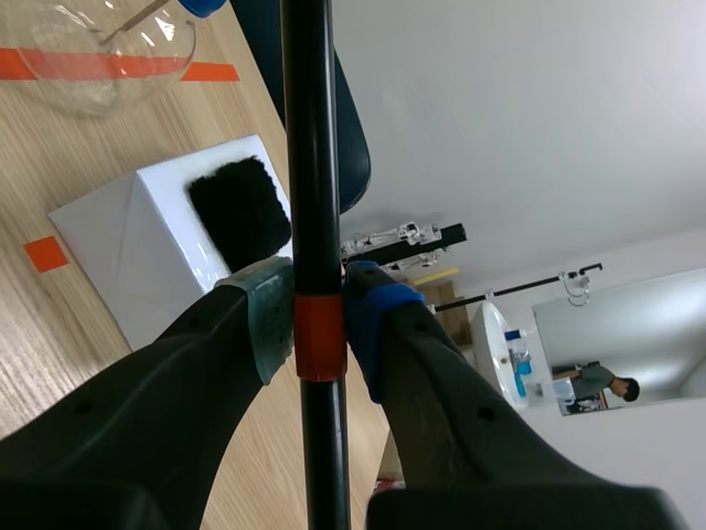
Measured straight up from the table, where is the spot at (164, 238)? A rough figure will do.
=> 8 cm
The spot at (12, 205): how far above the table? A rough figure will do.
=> 0 cm
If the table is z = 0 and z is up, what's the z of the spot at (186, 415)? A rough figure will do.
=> 20 cm
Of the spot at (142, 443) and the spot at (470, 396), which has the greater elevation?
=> The spot at (470, 396)
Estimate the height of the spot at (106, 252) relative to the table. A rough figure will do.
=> 3 cm
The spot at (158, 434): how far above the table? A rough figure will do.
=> 20 cm
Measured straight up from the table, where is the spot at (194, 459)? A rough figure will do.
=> 20 cm
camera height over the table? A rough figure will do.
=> 26 cm
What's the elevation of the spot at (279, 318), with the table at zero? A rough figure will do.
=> 20 cm
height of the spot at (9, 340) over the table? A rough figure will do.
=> 0 cm
